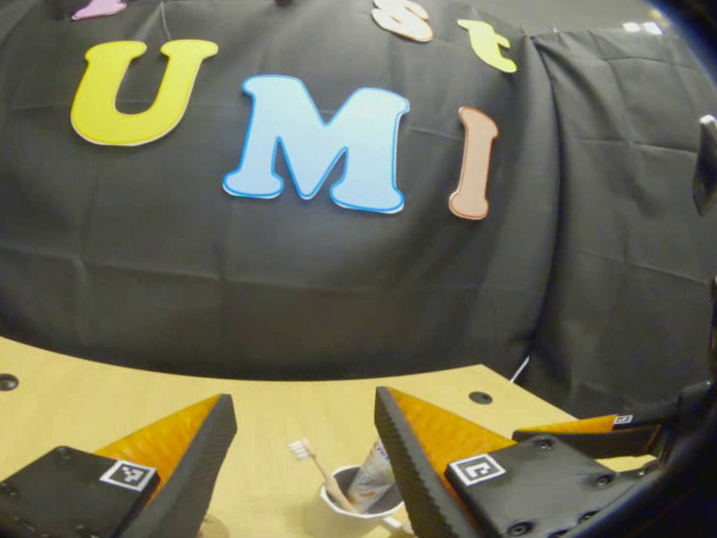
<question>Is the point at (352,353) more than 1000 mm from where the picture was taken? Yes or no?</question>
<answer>no</answer>
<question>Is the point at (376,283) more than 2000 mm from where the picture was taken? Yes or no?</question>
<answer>no</answer>
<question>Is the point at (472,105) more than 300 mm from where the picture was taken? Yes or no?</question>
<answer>yes</answer>
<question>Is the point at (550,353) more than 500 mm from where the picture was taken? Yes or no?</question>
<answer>yes</answer>
